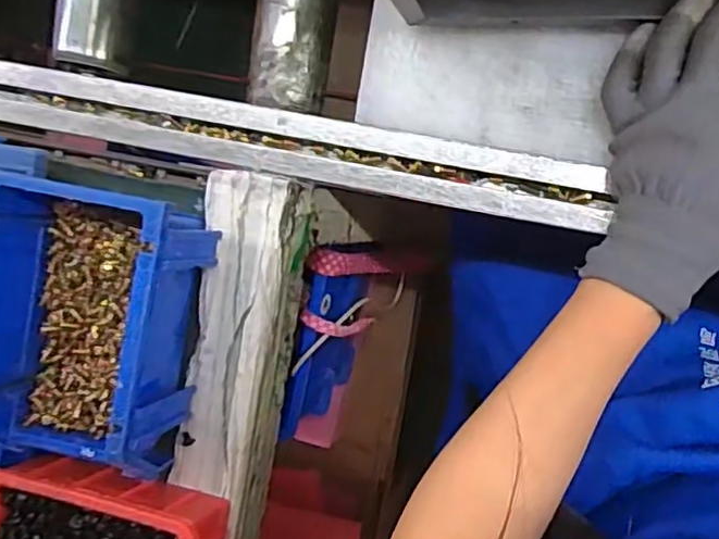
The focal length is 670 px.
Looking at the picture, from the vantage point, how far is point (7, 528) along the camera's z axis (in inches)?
17.48

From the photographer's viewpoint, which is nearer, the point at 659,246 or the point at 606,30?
the point at 659,246

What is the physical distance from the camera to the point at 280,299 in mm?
426

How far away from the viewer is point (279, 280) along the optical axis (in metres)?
0.420

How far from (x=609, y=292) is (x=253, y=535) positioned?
27.8 cm

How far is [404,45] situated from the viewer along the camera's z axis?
0.412 m

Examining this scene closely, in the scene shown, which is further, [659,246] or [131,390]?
[131,390]

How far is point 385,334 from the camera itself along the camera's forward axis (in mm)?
761

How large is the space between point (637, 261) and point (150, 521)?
1.003 feet

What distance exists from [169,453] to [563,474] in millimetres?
241

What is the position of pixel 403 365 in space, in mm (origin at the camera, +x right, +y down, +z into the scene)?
(53, 111, 775)

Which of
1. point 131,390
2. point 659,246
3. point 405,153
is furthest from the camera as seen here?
point 405,153

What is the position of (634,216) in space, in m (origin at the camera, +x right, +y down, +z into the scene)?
(0.148, -0.028, 0.342)

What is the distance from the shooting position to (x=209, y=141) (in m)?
0.457

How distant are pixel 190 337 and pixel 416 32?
23.4cm

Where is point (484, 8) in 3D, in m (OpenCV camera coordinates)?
(0.075, -0.156, 0.392)

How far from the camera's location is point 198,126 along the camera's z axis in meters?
0.465

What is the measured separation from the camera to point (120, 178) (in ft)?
1.437

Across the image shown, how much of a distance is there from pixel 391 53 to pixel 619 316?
211 millimetres

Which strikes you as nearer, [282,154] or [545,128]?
[545,128]

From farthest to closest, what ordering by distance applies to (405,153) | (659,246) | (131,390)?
(405,153) → (131,390) → (659,246)

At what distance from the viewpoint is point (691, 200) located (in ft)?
1.032

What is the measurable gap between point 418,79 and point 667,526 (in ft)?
1.052
